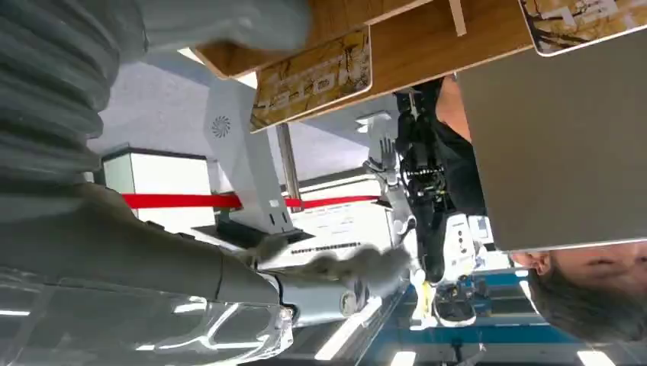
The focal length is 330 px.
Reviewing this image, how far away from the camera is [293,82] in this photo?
0.14 metres

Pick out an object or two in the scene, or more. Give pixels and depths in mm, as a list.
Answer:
- cards (313, 76): 135 mm

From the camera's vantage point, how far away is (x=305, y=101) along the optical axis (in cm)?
13.0

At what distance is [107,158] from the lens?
318.9 cm

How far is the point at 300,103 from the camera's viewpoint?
0.430 feet

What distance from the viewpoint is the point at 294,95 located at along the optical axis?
13.5 centimetres

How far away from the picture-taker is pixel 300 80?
0.453 feet

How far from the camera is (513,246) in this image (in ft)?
0.70
